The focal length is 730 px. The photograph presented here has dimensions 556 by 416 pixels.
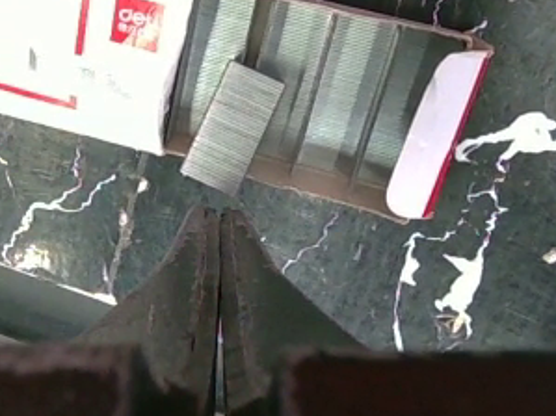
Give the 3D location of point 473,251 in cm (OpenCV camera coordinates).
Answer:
(4.3, 0.9, 16.8)

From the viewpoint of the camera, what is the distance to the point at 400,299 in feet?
0.58

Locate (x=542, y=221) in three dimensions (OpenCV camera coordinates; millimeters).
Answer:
(57, 3, 162)

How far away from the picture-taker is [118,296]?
0.19 metres

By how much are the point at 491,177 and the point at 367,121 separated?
3.1 cm

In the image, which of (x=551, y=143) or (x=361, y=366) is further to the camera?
(x=551, y=143)

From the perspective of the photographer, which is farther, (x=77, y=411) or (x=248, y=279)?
(x=248, y=279)

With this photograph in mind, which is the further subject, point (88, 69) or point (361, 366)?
point (88, 69)

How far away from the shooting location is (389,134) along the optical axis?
15.1 cm

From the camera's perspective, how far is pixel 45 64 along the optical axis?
0.477 ft

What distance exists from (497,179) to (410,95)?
0.03m

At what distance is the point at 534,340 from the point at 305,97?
8.2 centimetres

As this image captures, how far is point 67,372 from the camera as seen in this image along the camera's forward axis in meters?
0.03

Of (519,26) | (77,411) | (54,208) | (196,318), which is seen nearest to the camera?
(77,411)

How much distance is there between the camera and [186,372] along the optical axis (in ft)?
0.24

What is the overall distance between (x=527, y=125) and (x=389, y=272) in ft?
0.15

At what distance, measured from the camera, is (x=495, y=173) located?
158 millimetres

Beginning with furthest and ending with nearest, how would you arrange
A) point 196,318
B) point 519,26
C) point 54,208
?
point 54,208 > point 519,26 > point 196,318

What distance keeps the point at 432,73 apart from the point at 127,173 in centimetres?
7.3

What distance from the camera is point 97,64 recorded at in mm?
144

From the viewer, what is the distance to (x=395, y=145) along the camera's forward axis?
0.15 metres

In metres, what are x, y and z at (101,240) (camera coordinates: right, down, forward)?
(-0.044, 0.008, 0.180)
